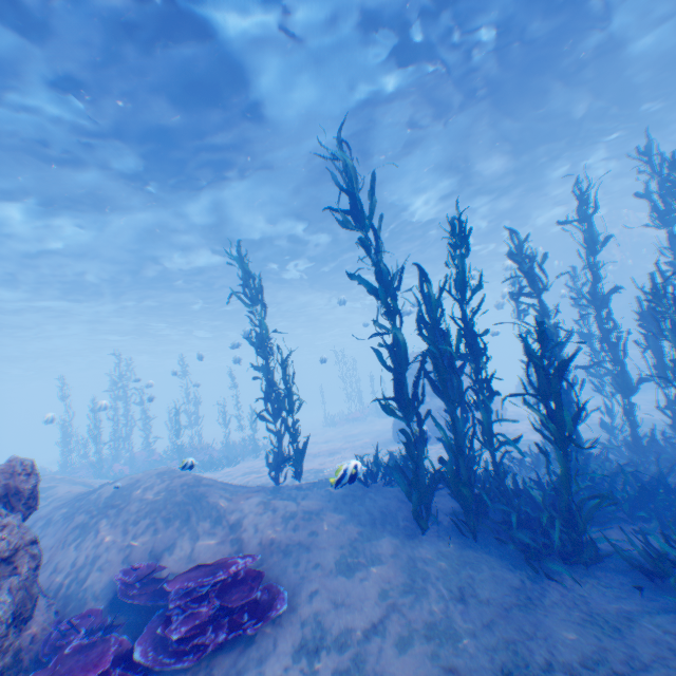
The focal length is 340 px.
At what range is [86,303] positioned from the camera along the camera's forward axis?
2606 cm

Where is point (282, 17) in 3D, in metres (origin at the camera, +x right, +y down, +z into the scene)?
(-1.41, -8.16, 8.60)

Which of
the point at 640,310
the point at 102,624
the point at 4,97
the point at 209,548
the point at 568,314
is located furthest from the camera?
the point at 568,314

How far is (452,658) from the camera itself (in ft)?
12.2

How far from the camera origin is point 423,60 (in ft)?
34.2

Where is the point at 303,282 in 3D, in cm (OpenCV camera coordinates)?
(-298, -481, 2931)

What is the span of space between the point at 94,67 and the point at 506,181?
18.1 meters

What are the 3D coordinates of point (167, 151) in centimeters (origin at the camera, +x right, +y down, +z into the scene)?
(-624, -682, 1237)

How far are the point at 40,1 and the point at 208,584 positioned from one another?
1224 centimetres

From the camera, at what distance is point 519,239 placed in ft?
26.4

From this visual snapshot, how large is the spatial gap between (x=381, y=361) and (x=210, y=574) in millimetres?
4155

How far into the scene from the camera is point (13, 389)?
2490 inches

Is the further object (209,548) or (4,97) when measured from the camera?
(4,97)

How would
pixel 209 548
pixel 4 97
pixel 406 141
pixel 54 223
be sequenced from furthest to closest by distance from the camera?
pixel 54 223 → pixel 406 141 → pixel 4 97 → pixel 209 548

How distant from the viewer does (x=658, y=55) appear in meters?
11.6

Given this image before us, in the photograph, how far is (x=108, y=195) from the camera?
1424 centimetres

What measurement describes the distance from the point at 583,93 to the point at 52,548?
68.1 feet

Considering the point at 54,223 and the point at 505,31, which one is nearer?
the point at 505,31

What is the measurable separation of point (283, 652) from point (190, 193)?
52.5 ft

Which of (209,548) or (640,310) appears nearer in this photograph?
(209,548)

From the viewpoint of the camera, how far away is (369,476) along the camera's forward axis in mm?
7992

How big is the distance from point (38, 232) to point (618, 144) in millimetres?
28167

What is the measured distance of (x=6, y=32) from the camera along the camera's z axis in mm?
7984
